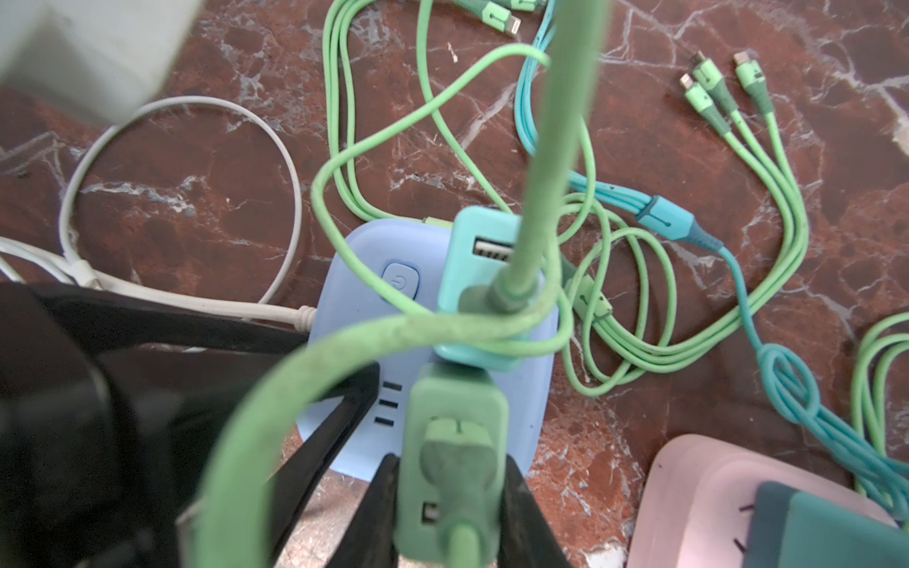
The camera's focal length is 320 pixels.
**Question:** If you sort the green plug at (x=453, y=442) and the pink strip at (x=699, y=497) by negative x ascending, which is at index 0, the pink strip at (x=699, y=497) or the green plug at (x=453, y=442)?
**Answer:** the pink strip

**Question:** If someone said the camera shows the pink strip at (x=699, y=497) on the gripper's right, would you agree or disagree?
**Answer:** agree

**Question:** In a camera coordinate system whose z axis points into the scene, would the pink strip at (x=699, y=497) sit at a lower z than the green plug at (x=453, y=442)?
**Answer:** no

